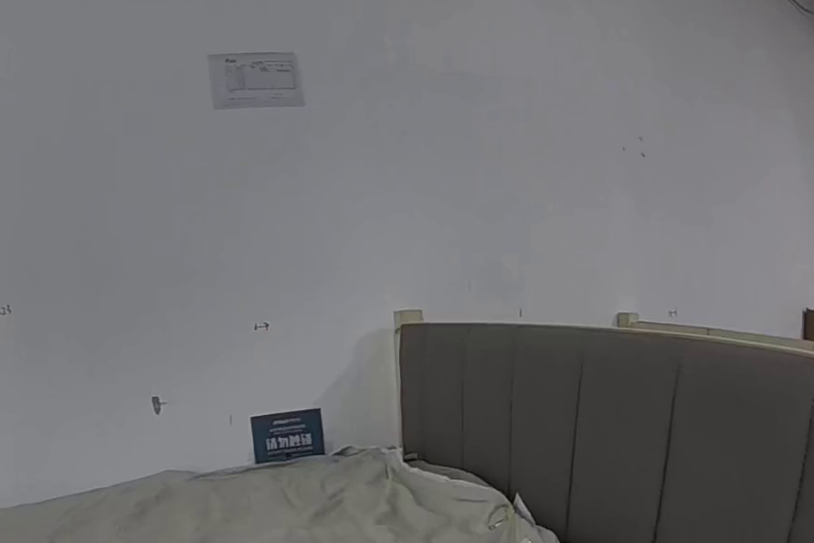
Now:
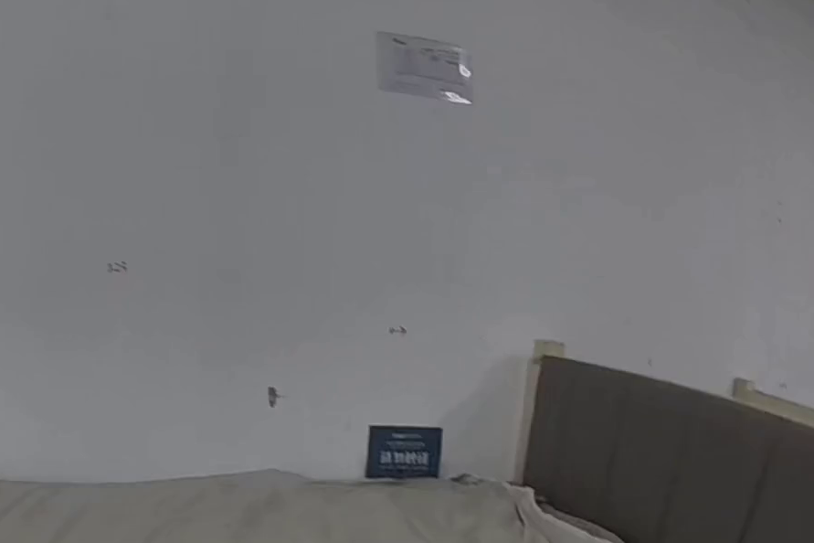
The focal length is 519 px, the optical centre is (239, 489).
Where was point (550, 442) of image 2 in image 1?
[416, 403]
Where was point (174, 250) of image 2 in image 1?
[52, 287]
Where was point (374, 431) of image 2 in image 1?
[255, 422]
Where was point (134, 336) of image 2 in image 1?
[27, 369]
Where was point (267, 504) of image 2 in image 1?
[156, 499]
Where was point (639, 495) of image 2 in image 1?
[487, 432]
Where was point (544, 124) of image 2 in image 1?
[381, 110]
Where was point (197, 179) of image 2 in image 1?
[63, 220]
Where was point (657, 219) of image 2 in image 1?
[508, 178]
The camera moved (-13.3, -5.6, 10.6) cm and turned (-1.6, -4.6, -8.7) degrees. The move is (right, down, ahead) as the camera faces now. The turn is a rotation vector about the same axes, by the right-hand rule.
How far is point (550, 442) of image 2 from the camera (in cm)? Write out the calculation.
Match in image 1: (416, 403)
Lens distortion: too large to triangulate
Depth by eye: about 92.4 cm
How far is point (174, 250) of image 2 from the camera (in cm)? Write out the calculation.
Match in image 1: (52, 287)
Lens distortion: too large to triangulate
Depth by eye: about 101.2 cm
